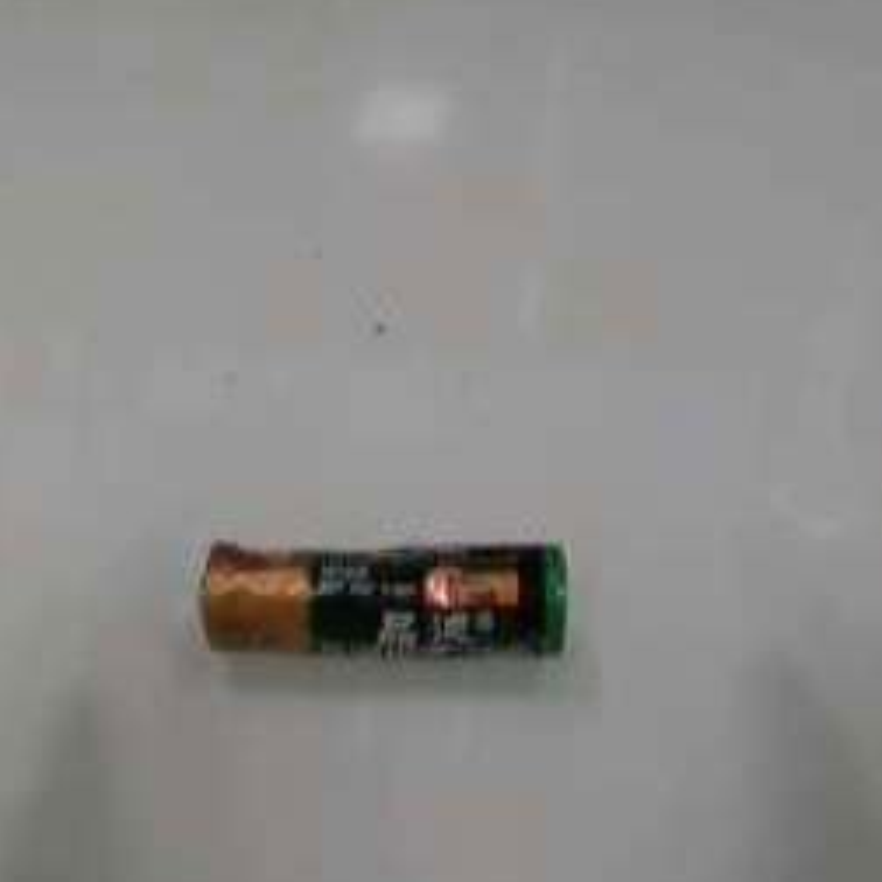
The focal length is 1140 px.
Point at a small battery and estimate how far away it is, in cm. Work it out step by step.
Pixel: (428, 600)
Edges: (201, 600), (565, 600)
Size in pixels = 565 - 201 = 364 px
Actual size ≈ 4.3 cm
Depth = focal length * actual size / size in pixels = 1140 * 4.3 / 364 = 13.5 cm
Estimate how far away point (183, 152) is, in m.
0.219
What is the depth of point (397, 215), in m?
0.199
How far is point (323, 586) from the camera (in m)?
0.136
